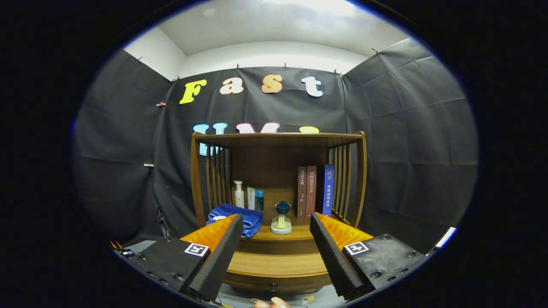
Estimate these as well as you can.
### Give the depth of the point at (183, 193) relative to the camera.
Around 1061 mm.

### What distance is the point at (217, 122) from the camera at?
The camera is 1093 mm from the point at (217, 122).

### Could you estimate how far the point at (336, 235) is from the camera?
Approximately 88 mm.

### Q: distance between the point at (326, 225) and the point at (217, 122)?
They're about 1217 mm apart.

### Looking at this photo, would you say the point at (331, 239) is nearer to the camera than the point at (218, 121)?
yep

